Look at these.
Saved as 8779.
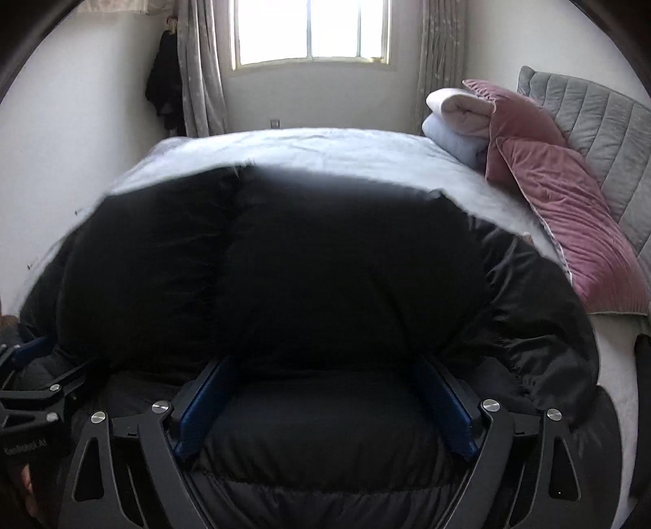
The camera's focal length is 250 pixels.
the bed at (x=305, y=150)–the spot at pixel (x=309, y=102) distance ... 1.51 m
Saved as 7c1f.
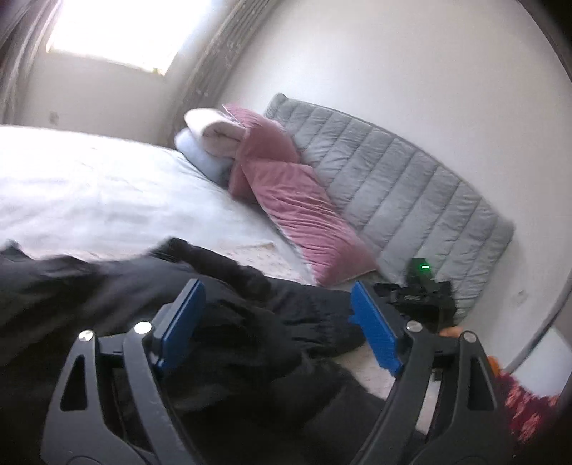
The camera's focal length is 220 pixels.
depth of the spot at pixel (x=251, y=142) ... 1.00 m
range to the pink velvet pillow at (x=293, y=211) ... 0.89 m
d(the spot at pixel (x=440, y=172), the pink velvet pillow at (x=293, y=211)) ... 0.75 m
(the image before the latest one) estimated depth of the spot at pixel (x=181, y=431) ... 0.06 m
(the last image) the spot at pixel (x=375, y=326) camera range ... 0.09 m
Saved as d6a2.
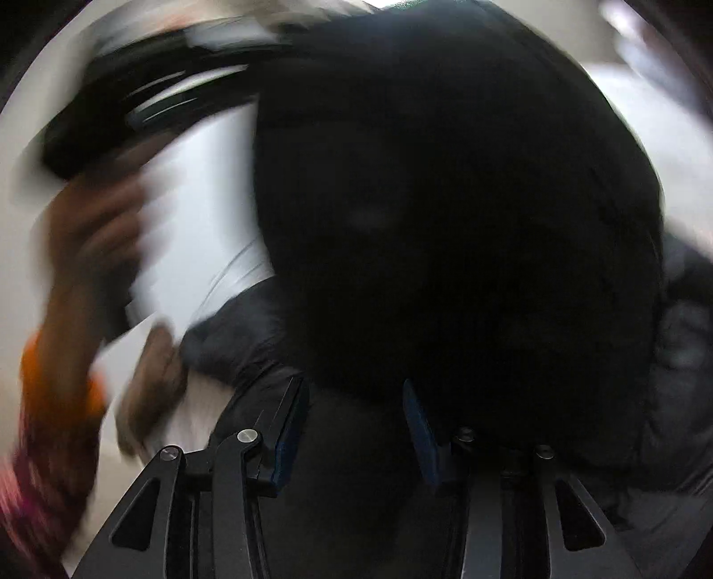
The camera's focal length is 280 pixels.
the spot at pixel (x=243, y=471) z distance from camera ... 0.06 m
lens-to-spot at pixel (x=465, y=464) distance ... 0.06 m
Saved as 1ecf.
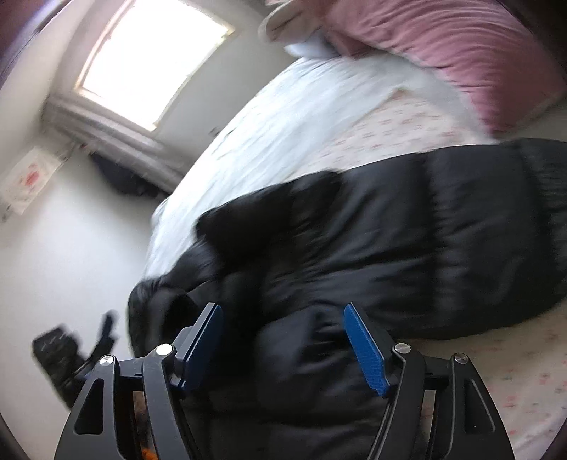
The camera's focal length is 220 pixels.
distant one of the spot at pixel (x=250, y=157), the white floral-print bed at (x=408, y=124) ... the spot at pixel (x=250, y=157)
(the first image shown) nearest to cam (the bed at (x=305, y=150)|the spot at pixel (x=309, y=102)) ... the bed at (x=305, y=150)
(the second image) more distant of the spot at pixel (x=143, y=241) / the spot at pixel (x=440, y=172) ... the spot at pixel (x=440, y=172)
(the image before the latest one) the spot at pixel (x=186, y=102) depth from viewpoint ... 0.10 m
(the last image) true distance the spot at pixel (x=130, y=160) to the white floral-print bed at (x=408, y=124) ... 2.40 m
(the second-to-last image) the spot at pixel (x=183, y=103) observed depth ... 0.10 m
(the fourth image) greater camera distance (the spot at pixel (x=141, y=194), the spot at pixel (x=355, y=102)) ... the spot at pixel (x=141, y=194)
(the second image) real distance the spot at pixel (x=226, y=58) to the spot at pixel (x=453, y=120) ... 2.17 m
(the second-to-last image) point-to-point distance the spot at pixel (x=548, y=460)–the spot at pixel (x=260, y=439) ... 0.09 m
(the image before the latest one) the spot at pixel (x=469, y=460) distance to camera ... 0.06 m
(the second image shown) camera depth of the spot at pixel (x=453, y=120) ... 0.78 m
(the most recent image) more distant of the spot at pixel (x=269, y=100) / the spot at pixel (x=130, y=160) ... the spot at pixel (x=130, y=160)
